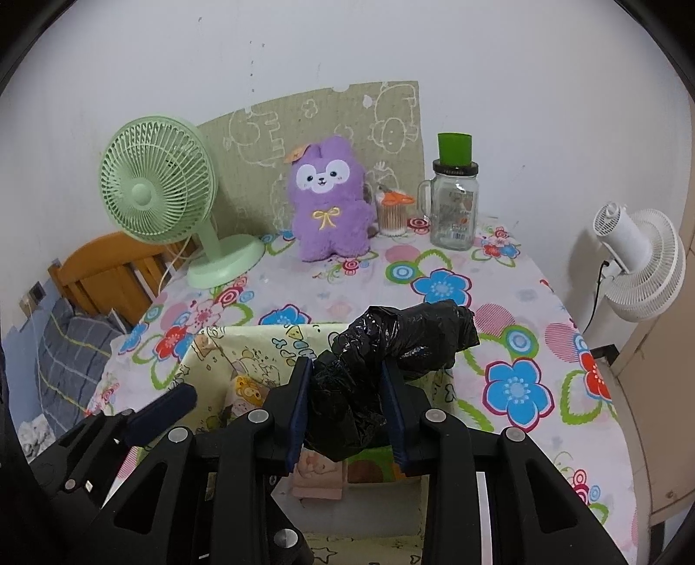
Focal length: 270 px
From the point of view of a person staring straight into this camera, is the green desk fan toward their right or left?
Right
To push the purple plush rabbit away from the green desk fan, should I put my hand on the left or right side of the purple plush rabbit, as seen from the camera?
Left
